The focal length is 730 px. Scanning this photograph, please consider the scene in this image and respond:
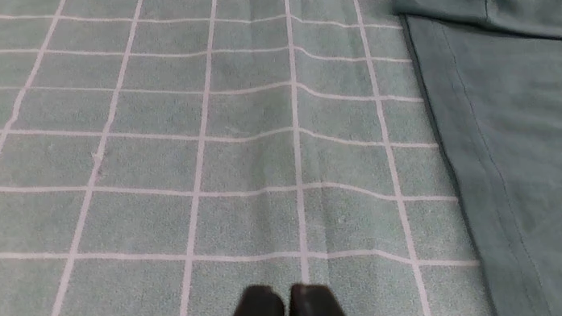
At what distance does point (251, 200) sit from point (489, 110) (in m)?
0.145

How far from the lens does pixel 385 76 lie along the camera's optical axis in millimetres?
412

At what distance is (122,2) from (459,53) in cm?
21.3

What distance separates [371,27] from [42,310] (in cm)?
26.9

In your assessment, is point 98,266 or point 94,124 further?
point 94,124

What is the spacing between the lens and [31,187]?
12.95 inches

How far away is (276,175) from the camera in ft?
1.114

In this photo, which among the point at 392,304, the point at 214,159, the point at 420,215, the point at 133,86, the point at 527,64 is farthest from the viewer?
the point at 527,64

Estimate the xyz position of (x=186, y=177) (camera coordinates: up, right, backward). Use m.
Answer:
(-0.009, -0.044, -0.338)

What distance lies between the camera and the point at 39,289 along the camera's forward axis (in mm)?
285

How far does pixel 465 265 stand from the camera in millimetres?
304

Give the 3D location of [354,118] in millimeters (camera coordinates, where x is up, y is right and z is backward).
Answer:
(20, 38, -379)

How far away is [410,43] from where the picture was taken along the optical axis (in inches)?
17.37

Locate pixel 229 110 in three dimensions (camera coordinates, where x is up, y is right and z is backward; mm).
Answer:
(25, -27, -379)

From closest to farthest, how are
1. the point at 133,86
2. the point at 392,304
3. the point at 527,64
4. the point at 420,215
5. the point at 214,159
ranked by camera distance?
the point at 392,304 < the point at 420,215 < the point at 214,159 < the point at 133,86 < the point at 527,64

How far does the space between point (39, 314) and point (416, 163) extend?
18.4cm

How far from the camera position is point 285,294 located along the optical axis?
26.9 centimetres

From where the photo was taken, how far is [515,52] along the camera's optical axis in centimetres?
43.7

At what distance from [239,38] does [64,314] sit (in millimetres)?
216

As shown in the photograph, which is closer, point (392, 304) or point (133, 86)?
point (392, 304)

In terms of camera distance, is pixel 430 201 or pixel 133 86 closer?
pixel 430 201

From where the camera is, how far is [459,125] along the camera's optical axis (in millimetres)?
379

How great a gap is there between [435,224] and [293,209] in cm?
6.3
